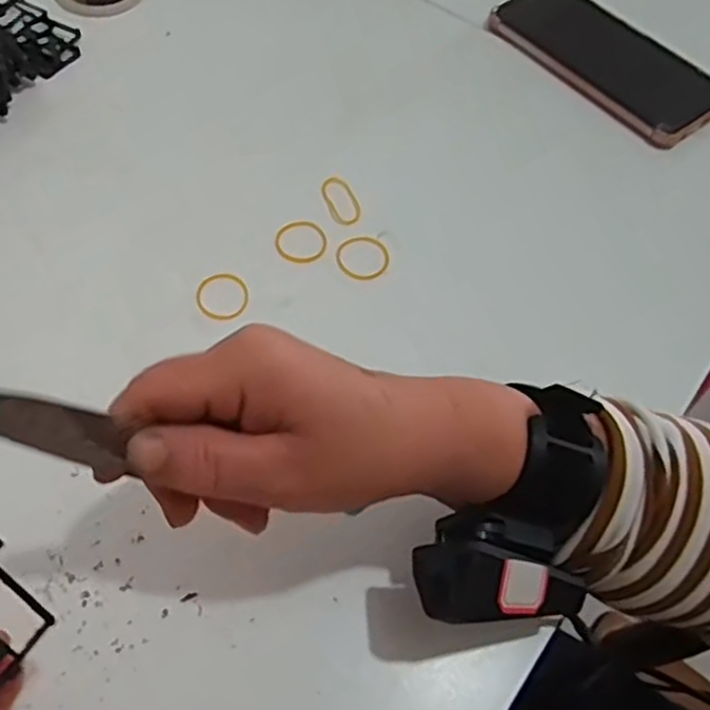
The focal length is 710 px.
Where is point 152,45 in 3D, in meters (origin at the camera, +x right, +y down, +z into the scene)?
(-0.147, -0.221, 0.497)

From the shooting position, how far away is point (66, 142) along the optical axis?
1.455 ft

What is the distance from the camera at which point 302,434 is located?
23.2 centimetres

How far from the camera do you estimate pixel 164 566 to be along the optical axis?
1.040ft

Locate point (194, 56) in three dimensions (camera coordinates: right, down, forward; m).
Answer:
(-0.116, -0.212, 0.497)

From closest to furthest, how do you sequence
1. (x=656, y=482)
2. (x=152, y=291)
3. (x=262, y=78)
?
(x=656, y=482)
(x=152, y=291)
(x=262, y=78)

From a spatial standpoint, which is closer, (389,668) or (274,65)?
(389,668)

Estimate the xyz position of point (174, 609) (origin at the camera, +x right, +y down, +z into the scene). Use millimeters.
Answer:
(-81, 112, 309)

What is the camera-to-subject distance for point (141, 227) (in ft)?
1.37

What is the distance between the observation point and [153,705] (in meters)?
0.29

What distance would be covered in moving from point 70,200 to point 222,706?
0.978 feet

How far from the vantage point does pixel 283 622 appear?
0.31 meters

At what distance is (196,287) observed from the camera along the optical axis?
0.40 meters

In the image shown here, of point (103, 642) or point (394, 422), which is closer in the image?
point (394, 422)

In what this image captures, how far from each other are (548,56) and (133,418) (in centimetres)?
42.9

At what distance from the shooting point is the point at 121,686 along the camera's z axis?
0.29m

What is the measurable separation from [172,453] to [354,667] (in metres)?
0.14

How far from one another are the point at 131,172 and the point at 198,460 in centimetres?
27.1

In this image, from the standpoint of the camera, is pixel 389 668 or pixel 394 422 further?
pixel 389 668

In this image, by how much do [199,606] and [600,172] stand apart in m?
0.39

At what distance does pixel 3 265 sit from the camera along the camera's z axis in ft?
1.29

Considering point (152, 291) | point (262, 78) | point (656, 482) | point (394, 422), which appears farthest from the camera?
point (262, 78)

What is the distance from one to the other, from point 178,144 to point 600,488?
1.077 ft
